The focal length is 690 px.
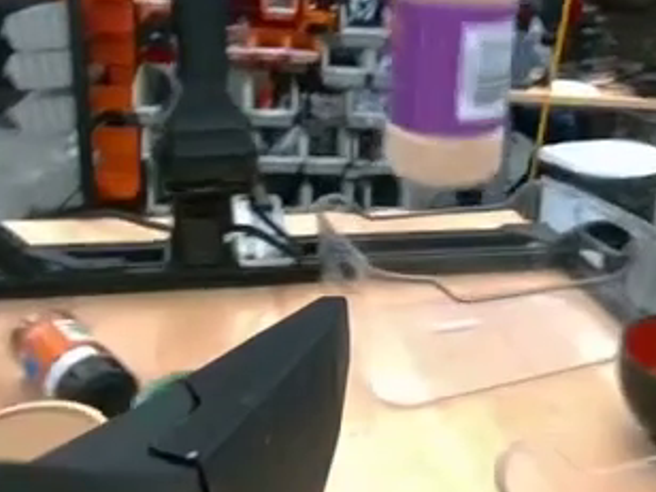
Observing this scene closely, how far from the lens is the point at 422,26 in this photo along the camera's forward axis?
0.772 ft

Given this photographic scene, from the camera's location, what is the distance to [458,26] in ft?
0.76

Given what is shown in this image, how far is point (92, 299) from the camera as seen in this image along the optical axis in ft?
2.07

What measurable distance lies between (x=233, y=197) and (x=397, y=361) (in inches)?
8.74

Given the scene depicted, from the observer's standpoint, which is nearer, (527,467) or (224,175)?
(527,467)

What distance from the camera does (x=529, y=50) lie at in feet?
7.15

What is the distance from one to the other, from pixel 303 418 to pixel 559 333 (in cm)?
53.5

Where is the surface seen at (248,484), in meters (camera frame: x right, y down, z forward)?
(-0.007, 0.023, 0.072)

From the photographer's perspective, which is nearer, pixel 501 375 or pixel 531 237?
pixel 501 375

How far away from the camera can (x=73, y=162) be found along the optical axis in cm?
292.3

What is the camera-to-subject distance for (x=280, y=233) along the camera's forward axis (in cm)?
69.3

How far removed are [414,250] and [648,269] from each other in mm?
254

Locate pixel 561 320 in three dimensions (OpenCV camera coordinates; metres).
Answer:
(0.210, 0.068, 0.598)

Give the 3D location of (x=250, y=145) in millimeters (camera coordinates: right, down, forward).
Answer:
(-64, -87, 609)

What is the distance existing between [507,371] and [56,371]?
30.9 cm

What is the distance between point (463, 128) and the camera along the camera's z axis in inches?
9.76

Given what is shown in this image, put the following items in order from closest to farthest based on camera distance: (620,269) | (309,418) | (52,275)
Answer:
(309,418) → (620,269) → (52,275)

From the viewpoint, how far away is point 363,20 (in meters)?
2.12

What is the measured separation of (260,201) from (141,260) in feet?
0.52

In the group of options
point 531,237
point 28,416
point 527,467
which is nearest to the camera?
point 28,416

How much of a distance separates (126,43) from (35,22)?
376 millimetres

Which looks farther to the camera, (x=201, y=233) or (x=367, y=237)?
(x=367, y=237)

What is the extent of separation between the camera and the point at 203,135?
59.7cm
